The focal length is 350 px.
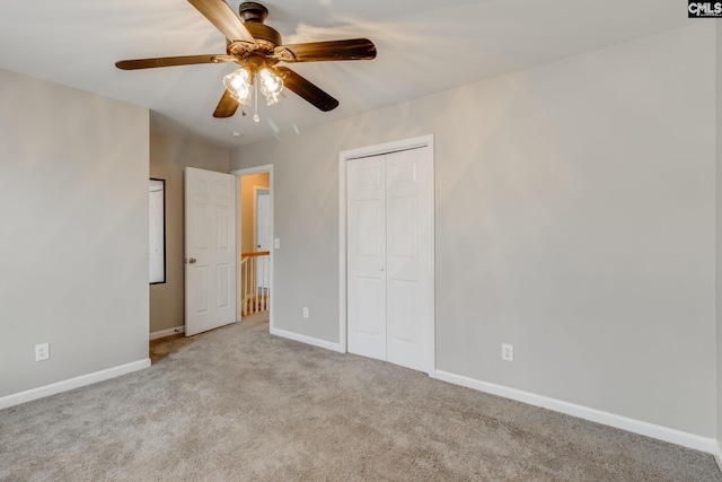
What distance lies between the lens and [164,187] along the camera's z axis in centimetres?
409

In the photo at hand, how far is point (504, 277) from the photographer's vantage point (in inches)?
103

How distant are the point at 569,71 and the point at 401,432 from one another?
2.62 m

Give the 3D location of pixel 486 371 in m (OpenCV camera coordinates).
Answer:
(0.99, 1.03, 2.71)

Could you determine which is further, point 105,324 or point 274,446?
point 105,324

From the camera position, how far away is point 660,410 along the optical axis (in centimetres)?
208

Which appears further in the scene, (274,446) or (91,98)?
(91,98)

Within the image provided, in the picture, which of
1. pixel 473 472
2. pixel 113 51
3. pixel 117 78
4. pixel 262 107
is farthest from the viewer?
pixel 262 107

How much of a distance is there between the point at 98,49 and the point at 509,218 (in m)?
3.00

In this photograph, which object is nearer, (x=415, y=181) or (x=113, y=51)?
(x=113, y=51)

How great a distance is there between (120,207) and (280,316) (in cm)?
201

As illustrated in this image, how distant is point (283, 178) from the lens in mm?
4098

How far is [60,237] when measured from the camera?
8.96 ft

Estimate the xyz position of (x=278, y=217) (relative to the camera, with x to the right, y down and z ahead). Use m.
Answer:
(-1.00, -0.28, 4.16)

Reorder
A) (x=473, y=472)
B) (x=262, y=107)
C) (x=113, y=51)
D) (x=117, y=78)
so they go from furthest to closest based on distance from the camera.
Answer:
(x=262, y=107) > (x=117, y=78) > (x=113, y=51) > (x=473, y=472)

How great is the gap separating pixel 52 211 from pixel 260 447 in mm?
2407

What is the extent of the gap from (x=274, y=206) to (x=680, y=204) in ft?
11.9

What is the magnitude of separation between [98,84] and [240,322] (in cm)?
315

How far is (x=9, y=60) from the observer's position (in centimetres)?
233

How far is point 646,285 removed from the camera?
6.95 ft

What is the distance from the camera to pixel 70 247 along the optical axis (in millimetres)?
2787

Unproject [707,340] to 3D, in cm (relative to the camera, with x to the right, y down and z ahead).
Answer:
(197, 56, 196)

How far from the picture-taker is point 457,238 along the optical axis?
9.33ft
